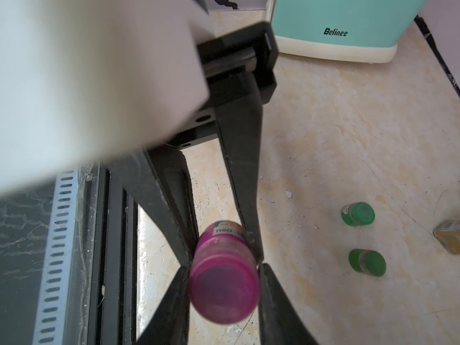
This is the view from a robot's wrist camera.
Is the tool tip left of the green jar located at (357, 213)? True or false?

true

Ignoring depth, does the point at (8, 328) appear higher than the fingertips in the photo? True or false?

false

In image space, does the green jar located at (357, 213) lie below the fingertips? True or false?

false

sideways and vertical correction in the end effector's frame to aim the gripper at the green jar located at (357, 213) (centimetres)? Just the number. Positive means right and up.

21.2, -10.9

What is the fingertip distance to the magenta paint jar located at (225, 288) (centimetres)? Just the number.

1.0

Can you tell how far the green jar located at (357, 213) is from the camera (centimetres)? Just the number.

30.2

